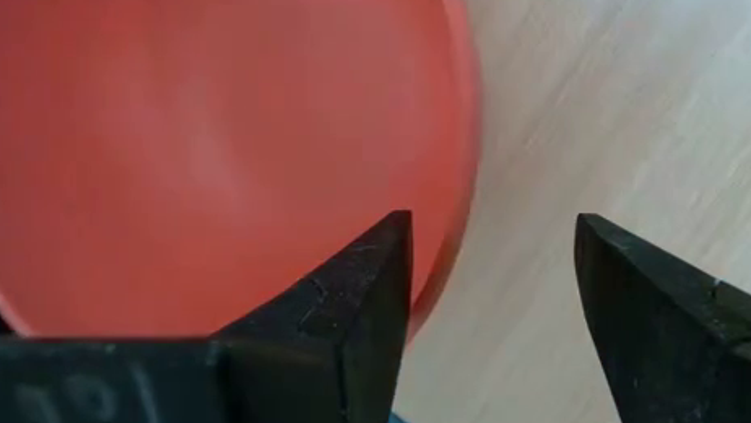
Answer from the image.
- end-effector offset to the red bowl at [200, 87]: left: 0.09 m, up: 0.01 m, forward: 0.07 m
